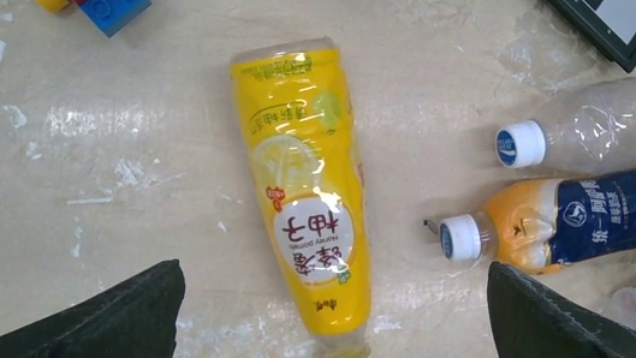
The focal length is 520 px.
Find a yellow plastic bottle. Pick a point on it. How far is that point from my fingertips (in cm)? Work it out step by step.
Where the fingertips would meet: pixel (334, 273), depth ≈ 14.8 cm
Yellow plastic bottle: pixel (292, 100), depth ≈ 27.8 cm
Ahead = object depth − fingertip depth = 27.8 − 14.8 = 13.0 cm
Right of the fingertips ≈ -3.0 cm
Down from the fingertips ≈ -7.2 cm
Distance = √(ahead² + right² + down²) = √(13.0² + (-3.0)² + (-7.2)²) = 15.2 cm
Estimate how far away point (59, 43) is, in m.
0.308
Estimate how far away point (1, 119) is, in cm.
30.4
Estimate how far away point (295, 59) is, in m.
0.275
